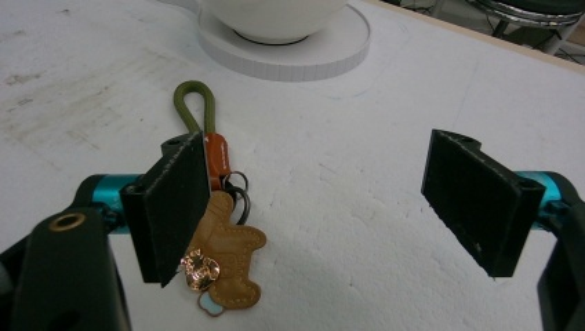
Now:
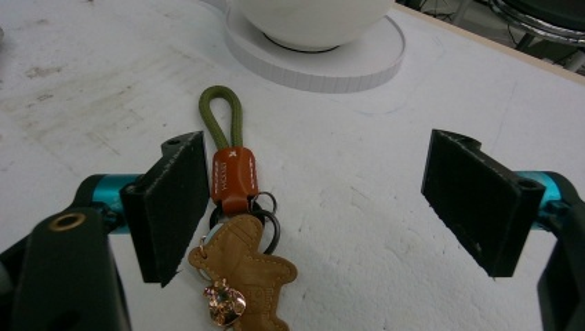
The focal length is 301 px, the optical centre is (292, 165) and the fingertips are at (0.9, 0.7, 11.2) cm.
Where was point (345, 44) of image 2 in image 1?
[312, 34]
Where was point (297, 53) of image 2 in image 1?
[267, 46]
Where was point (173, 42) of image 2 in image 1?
[147, 44]
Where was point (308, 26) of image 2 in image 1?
[275, 19]
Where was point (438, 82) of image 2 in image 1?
[403, 65]
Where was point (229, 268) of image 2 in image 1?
[203, 239]
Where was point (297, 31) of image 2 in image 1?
[265, 24]
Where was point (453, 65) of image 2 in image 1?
[418, 49]
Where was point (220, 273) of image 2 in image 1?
[194, 245]
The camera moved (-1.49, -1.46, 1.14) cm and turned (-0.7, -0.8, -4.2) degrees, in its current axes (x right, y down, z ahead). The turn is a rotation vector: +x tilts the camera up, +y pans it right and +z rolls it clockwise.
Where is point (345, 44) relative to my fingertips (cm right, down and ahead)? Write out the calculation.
In image 1: (312, 34)
Lens distortion: small
Corrected for the turn = (312, 34) rotated by (0.7, 0.8, 4.2) degrees = (326, 31)
Parallax in x = 326 − 345 = -19 px
Pixels from centre = 326 − 292 = 34 px
Depth = (focal length × move right − pixels from centre × move ahead) / parallax = (301 × (-1.49) − 34 × 1.14) / (-19) = (-448.49 − 38.76) / (-19) = -487.25 / (-19) = 25.6 cm
Right of the camera = (x − centre x) × depth / focal length = (345 − 292) × 25.6 / 301 = 4.5 cm
Down from the camera = (y − centre y) × depth / focal length = (44 − 165) × 25.6 / 301 = -10.3 cm
Offset = (right, down, depth) − fingertips = (4.5, -10.3, 25.6) − (0.9, 0.7, 11.2) = (3.6, -11.0, 14.4) cm
If I closed now, would that point be between the fingertips? no
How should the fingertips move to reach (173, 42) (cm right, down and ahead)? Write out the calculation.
In image 1: (147, 44)
Lens distortion: small
Corrected for the turn = (147, 44) rotated by (0.7, 0.8, 4.2) degrees = (161, 30)
Parallax in x = 161 − 173 = -12 px
Pixels from centre = 161 − 292 = -131 px
Depth = (focal length × move right − pixels from centre × move ahead) / parallax = (301 × (-1.49) − (-131) × 1.14) / (-12) = (-448.49 − (-149.34)) / (-12) = -299.15 / (-12) = 24.9 cm
Right of the camera = (x − centre x) × depth / focal length = (173 − 292) × 24.9 / 301 = -9.8 cm
Down from the camera = (y − centre y) × depth / focal length = (42 − 165) × 24.9 / 301 = -10.2 cm
Offset = (right, down, depth) − fingertips = (-9.8, -10.2, 24.9) − (0.9, 0.7, 11.2) = (-10.7, -10.9, 13.7) cm
If I closed now, would that point be between the fingertips? no
